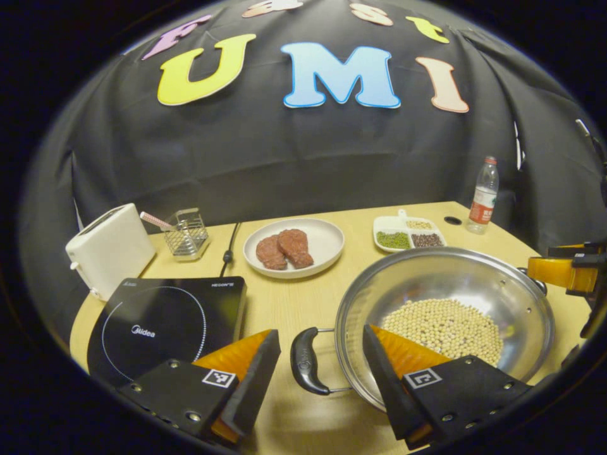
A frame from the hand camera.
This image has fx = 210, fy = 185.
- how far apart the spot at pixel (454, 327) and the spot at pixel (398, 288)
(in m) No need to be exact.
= 0.10
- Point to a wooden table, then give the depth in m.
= (310, 291), 0.32 metres
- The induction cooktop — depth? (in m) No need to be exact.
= 0.19
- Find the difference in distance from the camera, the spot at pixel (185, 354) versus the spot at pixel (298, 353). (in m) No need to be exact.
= 0.03
